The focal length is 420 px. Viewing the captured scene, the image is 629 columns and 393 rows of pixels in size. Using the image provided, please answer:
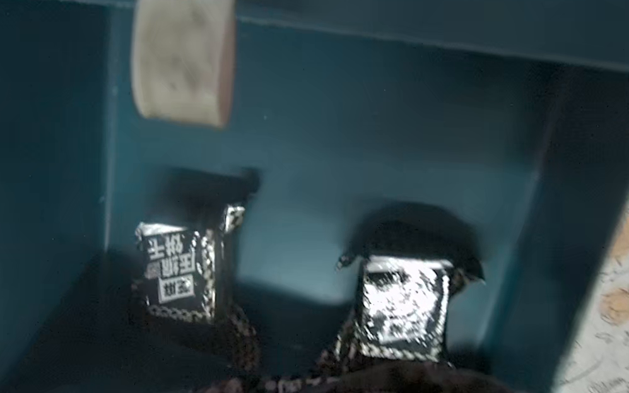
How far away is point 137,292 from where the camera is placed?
6.86 inches

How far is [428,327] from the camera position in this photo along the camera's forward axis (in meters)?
0.160

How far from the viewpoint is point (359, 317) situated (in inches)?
6.40

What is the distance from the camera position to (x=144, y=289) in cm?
17.1
